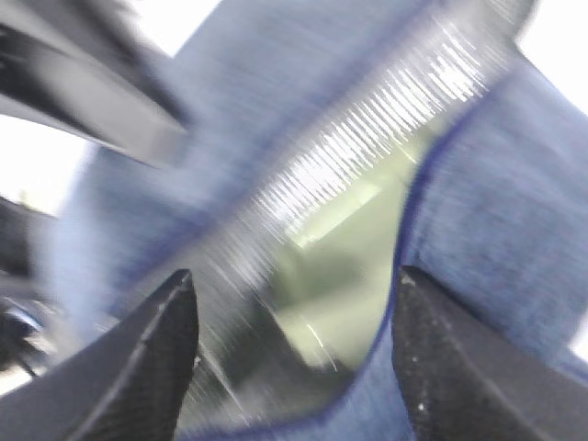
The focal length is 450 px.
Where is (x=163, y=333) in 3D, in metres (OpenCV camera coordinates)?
(-0.027, 0.026, 0.092)

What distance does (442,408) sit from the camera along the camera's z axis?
84 millimetres

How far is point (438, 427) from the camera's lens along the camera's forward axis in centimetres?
8.7

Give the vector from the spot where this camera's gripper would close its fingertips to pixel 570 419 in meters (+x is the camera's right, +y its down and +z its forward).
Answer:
(0.037, 0.003, -0.062)

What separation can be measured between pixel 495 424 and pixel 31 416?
6.3cm

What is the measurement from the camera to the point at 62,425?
0.06 metres

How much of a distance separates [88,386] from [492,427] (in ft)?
0.19

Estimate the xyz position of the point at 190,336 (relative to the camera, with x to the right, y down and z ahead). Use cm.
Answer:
(-2.6, 3.3, 11.2)

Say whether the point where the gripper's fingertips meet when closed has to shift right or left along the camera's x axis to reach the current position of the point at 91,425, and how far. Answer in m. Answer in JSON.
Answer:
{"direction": "left", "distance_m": 0.026}

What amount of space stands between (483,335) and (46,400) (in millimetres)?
73

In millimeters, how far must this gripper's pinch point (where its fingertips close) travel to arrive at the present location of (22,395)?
67

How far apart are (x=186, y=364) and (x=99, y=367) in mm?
38

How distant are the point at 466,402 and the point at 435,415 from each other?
1.8cm

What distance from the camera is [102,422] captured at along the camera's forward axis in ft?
0.21

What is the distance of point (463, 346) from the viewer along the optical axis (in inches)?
3.16

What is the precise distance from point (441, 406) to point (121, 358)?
5.8 cm

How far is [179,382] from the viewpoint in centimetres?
10.4

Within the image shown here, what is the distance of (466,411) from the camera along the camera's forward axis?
7.4 centimetres

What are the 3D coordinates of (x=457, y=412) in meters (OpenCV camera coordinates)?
(0.027, 0.035, 0.077)

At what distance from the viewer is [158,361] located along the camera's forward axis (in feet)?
0.29

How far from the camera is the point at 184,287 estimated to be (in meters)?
0.11
